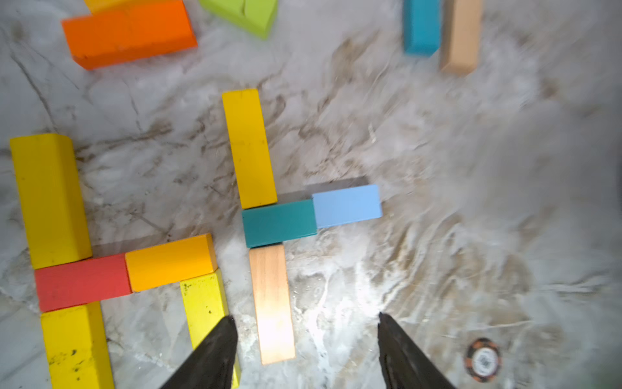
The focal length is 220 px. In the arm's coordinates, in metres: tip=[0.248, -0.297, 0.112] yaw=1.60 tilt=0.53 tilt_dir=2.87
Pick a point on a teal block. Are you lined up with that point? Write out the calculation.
Teal block: pixel (279, 222)
Spot straight below the gripper: (289, 271)
Offset right in the image: about -0.008 m
Offset up in the image: about 0.038 m
Image right, in the arm's axes = (cos(yaw), sin(yaw)) = (cos(1.60), sin(1.60)) = (-0.029, 1.000)
Image up, in the arm's axes = (-sin(yaw), cos(yaw)) = (-1.000, -0.029)
Move = offset right * image right + offset up * image up = -0.008 * (-0.029, 1.000) + 0.038 * (-1.000, -0.029) = (-0.038, -0.009) m
Target = tip + move = (0.248, -0.297) + (-0.038, -0.009) = (0.210, -0.306) m
Length of the move = sqrt((-0.038)^2 + (-0.009)^2) = 0.039 m
Lined up (within 0.02 m)? 0.039 >= 0.02, so no
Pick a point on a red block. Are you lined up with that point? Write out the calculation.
Red block: pixel (82, 283)
Spot straight below the gripper: (289, 271)
Offset right in the image: about -0.151 m
Offset up in the image: about -0.001 m
Image right, in the arm's axes = (cos(yaw), sin(yaw)) = (cos(1.60), sin(1.60)) = (-0.029, 1.000)
Image up, in the arm's axes = (-sin(yaw), cos(yaw)) = (-1.000, -0.029)
Move = offset right * image right + offset up * image up = -0.151 * (-0.029, 1.000) + (-0.001) * (-1.000, -0.029) = (0.005, -0.151) m
Target = tip + move = (0.248, -0.297) + (0.005, -0.151) = (0.253, -0.448) m
Length of the move = sqrt(0.005^2 + (-0.151)^2) = 0.151 m
Lined up (within 0.02 m)? 0.151 >= 0.02, so no
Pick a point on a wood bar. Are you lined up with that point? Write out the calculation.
Wood bar: pixel (272, 302)
Spot straight below the gripper: (289, 271)
Offset right in the image: about -0.014 m
Offset up in the image: about -0.024 m
Image right, in the arm's axes = (cos(yaw), sin(yaw)) = (cos(1.60), sin(1.60)) = (-0.029, 1.000)
Image up, in the arm's axes = (-sin(yaw), cos(yaw)) = (-1.000, -0.029)
Move = offset right * image right + offset up * image up = -0.014 * (-0.029, 1.000) + (-0.024) * (-1.000, -0.029) = (0.024, -0.013) m
Target = tip + move = (0.248, -0.297) + (0.024, -0.013) = (0.272, -0.310) m
Length of the move = sqrt(0.024^2 + (-0.013)^2) = 0.027 m
Lined up (within 0.02 m)? 0.027 >= 0.02, so no
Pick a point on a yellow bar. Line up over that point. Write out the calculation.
Yellow bar: pixel (248, 148)
Spot straight below the gripper: (289, 271)
Offset right in the image: about -0.032 m
Offset up in the image: about 0.095 m
Image right, in the arm's axes = (cos(yaw), sin(yaw)) = (cos(1.60), sin(1.60)) = (-0.029, 1.000)
Image up, in the arm's axes = (-sin(yaw), cos(yaw)) = (-1.000, -0.029)
Move = offset right * image right + offset up * image up = -0.032 * (-0.029, 1.000) + 0.095 * (-1.000, -0.029) = (-0.094, -0.035) m
Target = tip + move = (0.248, -0.297) + (-0.094, -0.035) = (0.154, -0.332) m
Length of the move = sqrt((-0.094)^2 + (-0.035)^2) = 0.100 m
Lined up already (within 0.02 m)? 0.100 >= 0.02, so no
